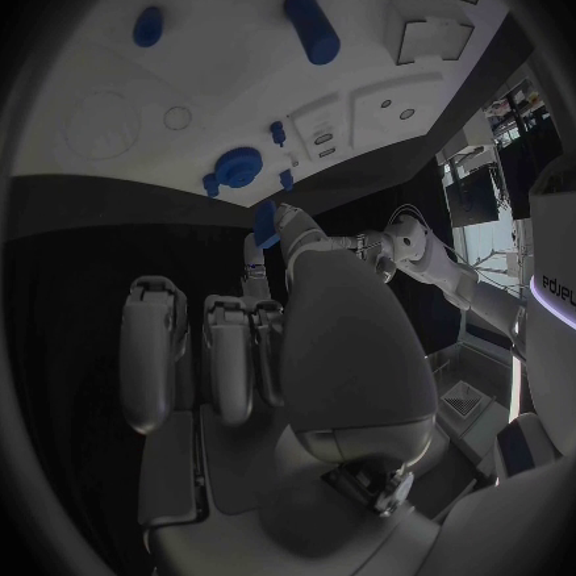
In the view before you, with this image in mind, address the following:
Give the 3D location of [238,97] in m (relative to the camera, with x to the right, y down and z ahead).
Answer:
(-0.041, -0.123, 0.108)

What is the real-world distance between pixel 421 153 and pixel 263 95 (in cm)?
41.6

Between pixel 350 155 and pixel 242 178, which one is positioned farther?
pixel 350 155

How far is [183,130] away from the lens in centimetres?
11.3

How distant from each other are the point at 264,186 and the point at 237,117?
0.166 m

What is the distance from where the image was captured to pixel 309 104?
137 mm

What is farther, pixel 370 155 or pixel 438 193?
pixel 438 193

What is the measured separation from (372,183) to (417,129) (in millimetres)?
294

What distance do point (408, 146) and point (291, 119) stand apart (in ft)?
0.937

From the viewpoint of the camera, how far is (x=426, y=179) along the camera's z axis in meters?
1.017

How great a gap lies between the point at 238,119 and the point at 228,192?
0.143 metres

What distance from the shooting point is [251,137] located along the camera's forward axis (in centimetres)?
16.1

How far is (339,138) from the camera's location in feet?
0.652

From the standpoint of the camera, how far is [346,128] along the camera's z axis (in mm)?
183

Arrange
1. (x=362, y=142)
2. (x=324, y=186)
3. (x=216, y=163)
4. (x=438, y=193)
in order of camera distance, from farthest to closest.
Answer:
1. (x=438, y=193)
2. (x=324, y=186)
3. (x=362, y=142)
4. (x=216, y=163)

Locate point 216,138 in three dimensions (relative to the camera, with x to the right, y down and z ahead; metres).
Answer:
(-0.072, -0.118, 0.142)

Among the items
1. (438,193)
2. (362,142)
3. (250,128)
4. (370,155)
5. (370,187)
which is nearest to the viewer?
(250,128)

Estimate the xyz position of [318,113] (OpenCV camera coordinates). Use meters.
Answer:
(0.031, -0.142, 0.144)

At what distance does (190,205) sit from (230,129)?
0.524 ft

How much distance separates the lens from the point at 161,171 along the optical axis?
0.473ft

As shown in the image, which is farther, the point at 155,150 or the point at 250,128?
the point at 250,128

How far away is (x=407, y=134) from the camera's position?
21.4 cm

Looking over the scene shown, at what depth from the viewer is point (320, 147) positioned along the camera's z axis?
0.686 feet
